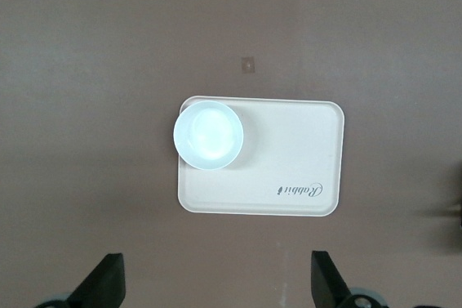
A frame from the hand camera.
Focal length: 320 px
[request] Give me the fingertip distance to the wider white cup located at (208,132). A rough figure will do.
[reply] around 42 cm
